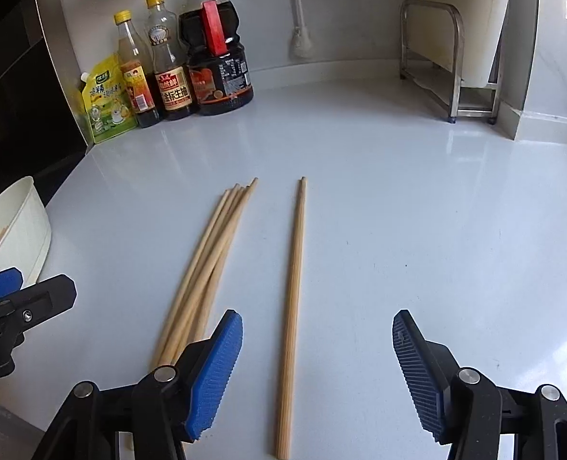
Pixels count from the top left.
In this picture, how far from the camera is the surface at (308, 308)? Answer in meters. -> 0.186 m
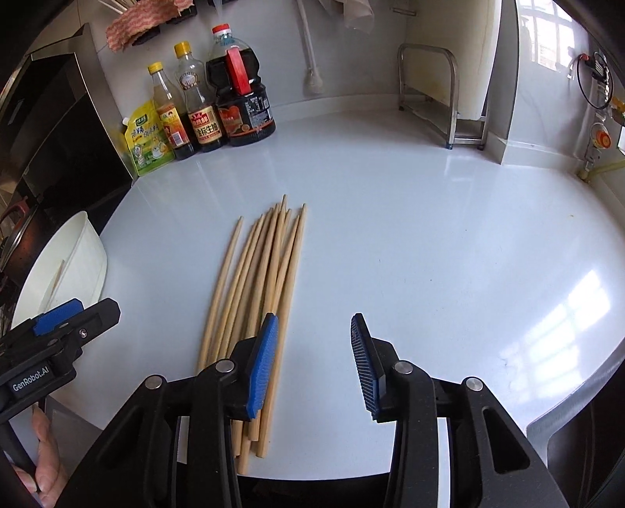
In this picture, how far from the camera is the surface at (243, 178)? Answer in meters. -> 0.327 m
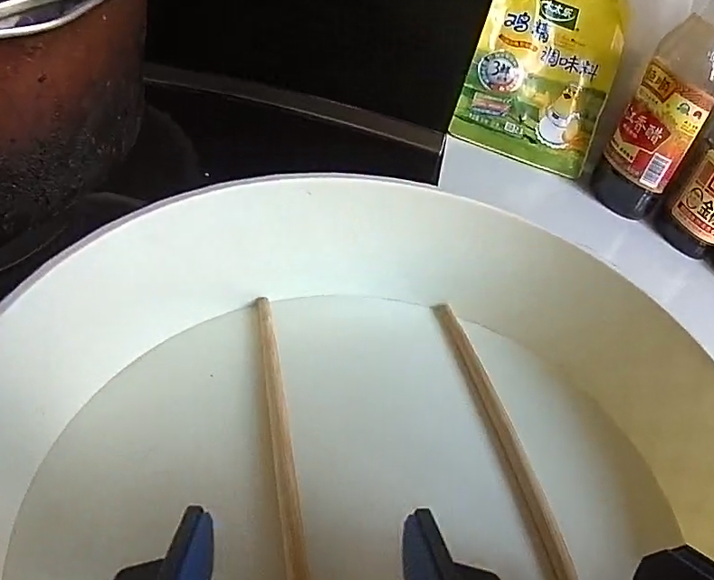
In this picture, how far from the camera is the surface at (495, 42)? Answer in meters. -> 0.424 m
